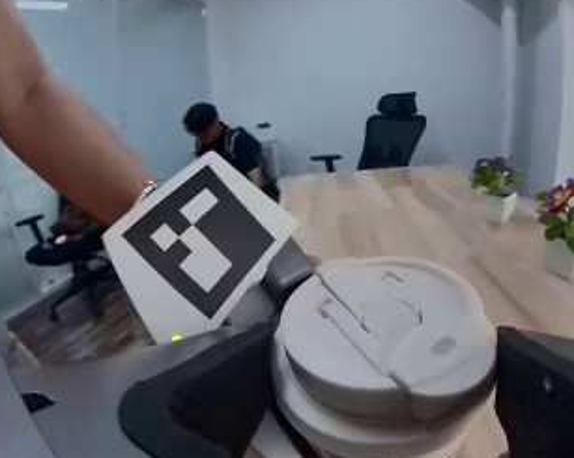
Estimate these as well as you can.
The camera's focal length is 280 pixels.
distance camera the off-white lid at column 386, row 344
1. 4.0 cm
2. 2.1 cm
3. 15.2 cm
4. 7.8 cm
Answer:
4
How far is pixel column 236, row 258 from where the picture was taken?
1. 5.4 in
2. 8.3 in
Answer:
1
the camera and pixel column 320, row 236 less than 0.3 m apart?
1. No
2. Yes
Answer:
1
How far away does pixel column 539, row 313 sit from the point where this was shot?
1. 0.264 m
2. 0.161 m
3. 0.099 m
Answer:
1
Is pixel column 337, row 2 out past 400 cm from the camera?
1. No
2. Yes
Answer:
1
